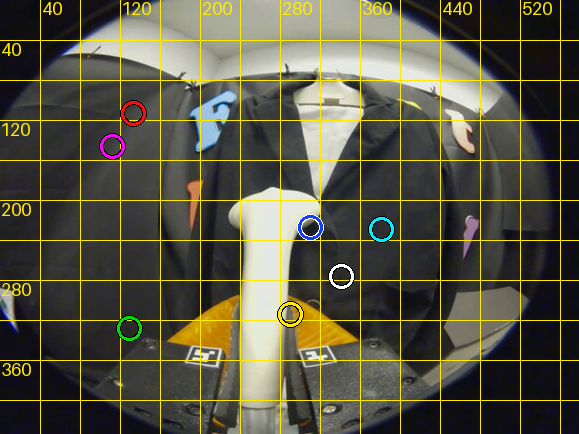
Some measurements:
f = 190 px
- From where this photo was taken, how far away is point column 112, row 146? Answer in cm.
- Approximately 45.0 centimetres
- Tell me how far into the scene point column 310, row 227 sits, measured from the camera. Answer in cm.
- Approximately 24.5 centimetres
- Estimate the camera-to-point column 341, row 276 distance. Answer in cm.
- Approximately 23.5 centimetres
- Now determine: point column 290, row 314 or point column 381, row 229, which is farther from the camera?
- Point column 381, row 229
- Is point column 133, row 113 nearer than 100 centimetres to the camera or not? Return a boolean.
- True
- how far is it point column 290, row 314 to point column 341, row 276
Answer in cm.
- Approximately 14.3 centimetres
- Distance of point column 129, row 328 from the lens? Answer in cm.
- Approximately 51.6 centimetres
